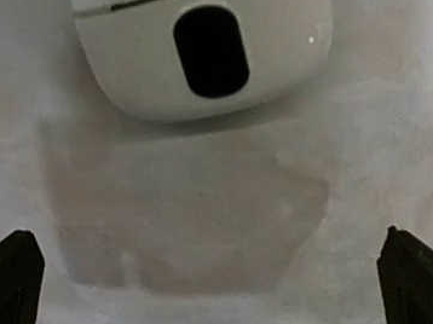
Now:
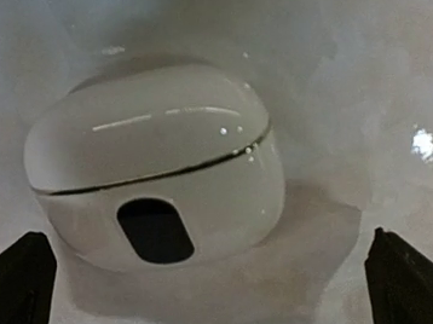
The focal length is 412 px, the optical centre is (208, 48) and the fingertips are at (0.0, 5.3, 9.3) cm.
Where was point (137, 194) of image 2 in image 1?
[198, 1]
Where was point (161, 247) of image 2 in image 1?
[215, 73]
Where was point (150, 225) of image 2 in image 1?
[207, 43]
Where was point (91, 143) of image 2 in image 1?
out of view
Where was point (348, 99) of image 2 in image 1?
out of view
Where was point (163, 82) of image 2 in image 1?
out of view
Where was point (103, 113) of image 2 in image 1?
out of view
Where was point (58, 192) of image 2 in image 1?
[112, 7]
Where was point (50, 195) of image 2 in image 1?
[101, 14]
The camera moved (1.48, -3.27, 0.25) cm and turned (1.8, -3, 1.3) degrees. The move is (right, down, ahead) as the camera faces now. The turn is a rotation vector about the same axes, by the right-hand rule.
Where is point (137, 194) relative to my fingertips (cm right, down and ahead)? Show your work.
Same point in image 1: (198, 1)
Lens distortion: large, but it has little effect on this depth
Corrected for the turn = (198, 1) rotated by (-1.8, 3, -1.3) degrees = (219, 14)
Shift in y = 14 - 194 = -180 px
Pixels from centre = 14 - 48 = -34 px
Depth = (focal length × move down - pixels from centre × move ahead) / shift = (412 × (-3.27) - (-34) × 0.25) / (-180) = (-1347.24 - (-8.5)) / (-180) = -1338.74 / (-180) = 7.4 cm
Right of the camera ≈ -1.4 cm
Down from the camera ≈ 2.8 cm
From the fingertips = (right, down, depth) - fingertips = (-1.4, 2.8, 7.4) - (0.0, 5.3, 9.3) = (-1.4, -2.5, -1.9) cm
Between the fingers? no
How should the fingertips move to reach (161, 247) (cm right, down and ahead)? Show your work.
Same point in image 1: (215, 73)
Lens distortion: too large to triangulate
Depth by eye ≈ 7.5 cm
Right of the camera ≈ -0.9 cm
Down from the camera ≈ 3.9 cm
From the fingertips = (right, down, depth) - fingertips = (-0.9, 3.9, 7.5) - (0.0, 5.3, 9.3) = (-0.9, -1.4, -1.8) cm
Between the fingers? no
